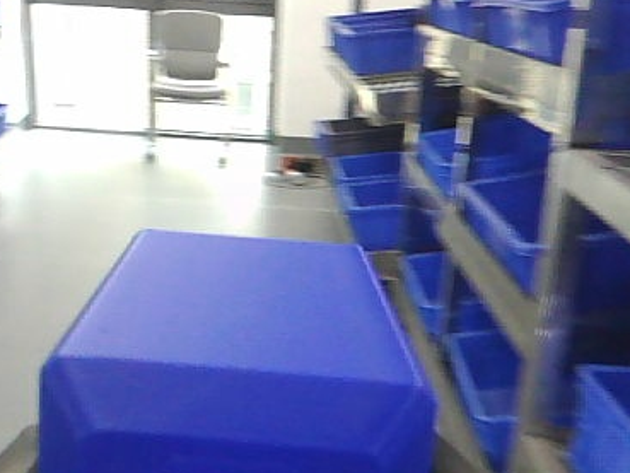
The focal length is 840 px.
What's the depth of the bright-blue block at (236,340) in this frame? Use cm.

10.7 cm

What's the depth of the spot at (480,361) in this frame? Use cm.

214.6 cm

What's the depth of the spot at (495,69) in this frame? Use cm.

182.7 cm

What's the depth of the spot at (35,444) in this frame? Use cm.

10.5 cm

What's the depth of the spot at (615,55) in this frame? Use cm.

135.4 cm

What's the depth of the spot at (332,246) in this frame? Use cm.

23.6 cm

